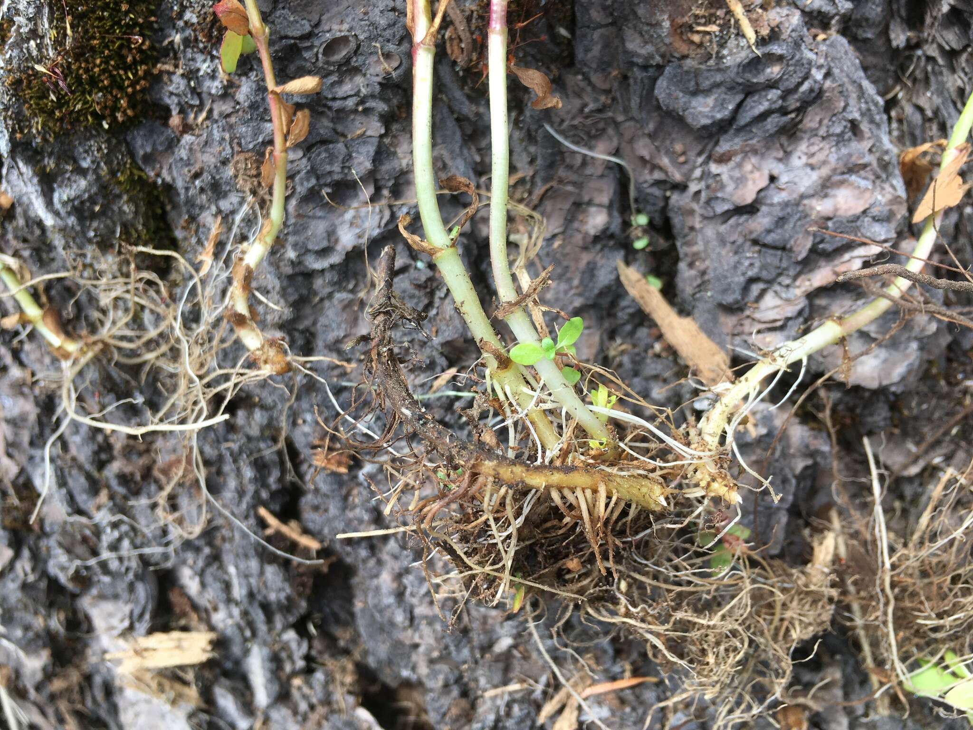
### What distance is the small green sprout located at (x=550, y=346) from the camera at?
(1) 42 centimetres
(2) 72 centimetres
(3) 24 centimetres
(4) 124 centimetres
(3) 24 centimetres

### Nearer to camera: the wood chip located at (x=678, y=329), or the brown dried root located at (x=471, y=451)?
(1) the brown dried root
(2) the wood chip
(1) the brown dried root

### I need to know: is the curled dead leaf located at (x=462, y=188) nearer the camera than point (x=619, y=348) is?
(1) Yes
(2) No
(1) Yes

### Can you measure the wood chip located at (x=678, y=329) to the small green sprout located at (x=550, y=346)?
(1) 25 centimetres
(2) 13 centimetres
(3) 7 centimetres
(3) 7 centimetres

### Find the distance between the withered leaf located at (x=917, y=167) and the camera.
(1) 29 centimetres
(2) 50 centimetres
(1) 29 centimetres

